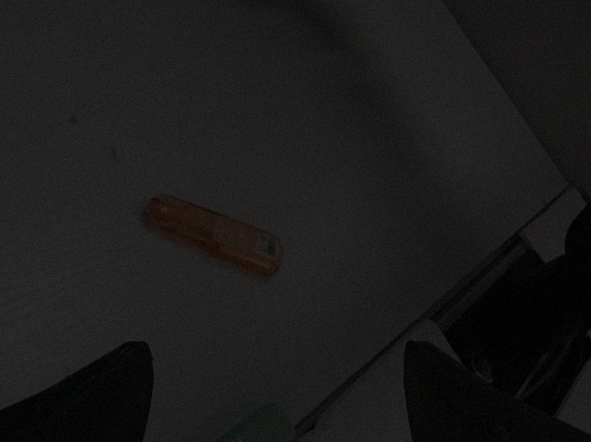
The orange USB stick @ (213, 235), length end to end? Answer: About 8.6 centimetres
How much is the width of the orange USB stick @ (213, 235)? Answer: About 2.3 centimetres
